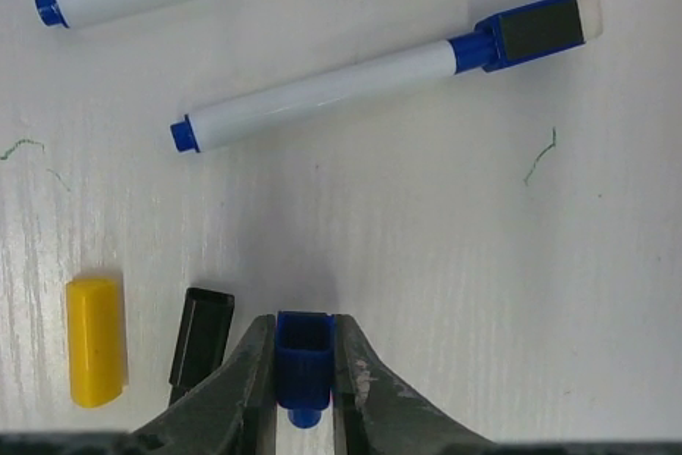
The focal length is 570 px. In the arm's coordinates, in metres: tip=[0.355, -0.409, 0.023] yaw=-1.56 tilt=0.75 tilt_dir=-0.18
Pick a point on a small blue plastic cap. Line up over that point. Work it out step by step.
Small blue plastic cap: at (182, 134)
Where the gripper would land: (305, 328)
Gap right in the picture ≈ -0.028 m
Gap up in the picture ≈ 0.049 m
Picture right, in the arm's axes = (cos(yaw), sin(yaw)) = (cos(-1.56), sin(-1.56)) = (0.011, -1.000)
Picture up, in the arm's axes = (-sin(yaw), cos(yaw)) = (1.000, 0.011)
Move = gap right * picture right + gap up * picture up = -0.028 * (0.011, -1.000) + 0.049 * (1.000, 0.011) = (0.049, 0.029) m
Goal = tip + move = (0.355, -0.409) + (0.049, 0.029) = (0.404, -0.380) m
Length of the move = sqrt(0.049^2 + 0.029^2) = 0.057 m
Already lined up (within 0.02 m)? 0.057 >= 0.02, so no
